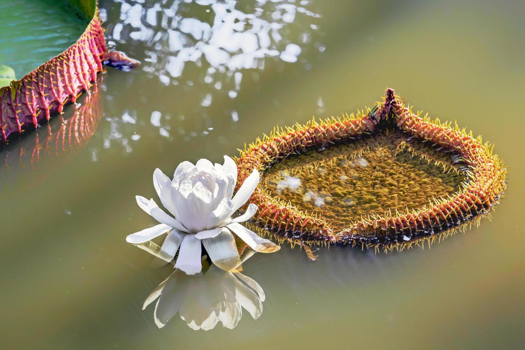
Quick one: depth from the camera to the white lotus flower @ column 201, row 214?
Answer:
1.27 m
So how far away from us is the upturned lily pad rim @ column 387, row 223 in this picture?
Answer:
1.35 m
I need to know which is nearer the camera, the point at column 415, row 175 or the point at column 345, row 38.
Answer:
the point at column 415, row 175
